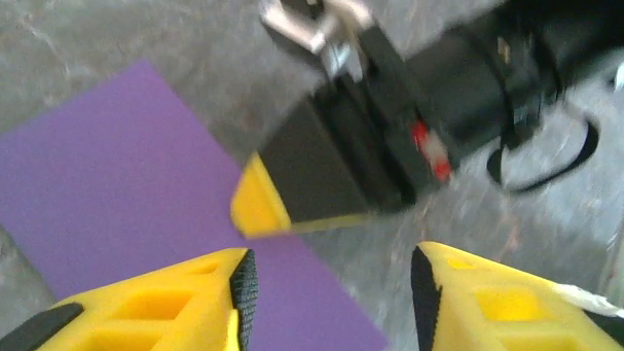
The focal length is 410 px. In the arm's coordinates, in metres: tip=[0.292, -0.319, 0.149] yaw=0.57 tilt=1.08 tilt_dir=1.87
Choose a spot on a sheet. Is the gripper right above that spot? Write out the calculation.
Sheet: at (104, 167)
Where the gripper would land: (211, 319)
Gap right in the picture: about -0.065 m
Gap up in the picture: about 0.067 m
Picture right, in the arm's axes = (cos(yaw), sin(yaw)) = (cos(0.57), sin(0.57)) = (0.842, 0.540)
Picture up, in the arm's axes = (-sin(yaw), cos(yaw)) = (-0.540, 0.842)
Move = gap right * picture right + gap up * picture up = -0.065 * (0.842, 0.540) + 0.067 * (-0.540, 0.842) = (-0.091, 0.021) m
Target = tip + move = (0.292, -0.319) + (-0.091, 0.021) = (0.201, -0.298) m
Length of the move = sqrt((-0.091)^2 + 0.021^2) = 0.093 m
Lined up (within 0.02 m)? 0.093 >= 0.02, so no
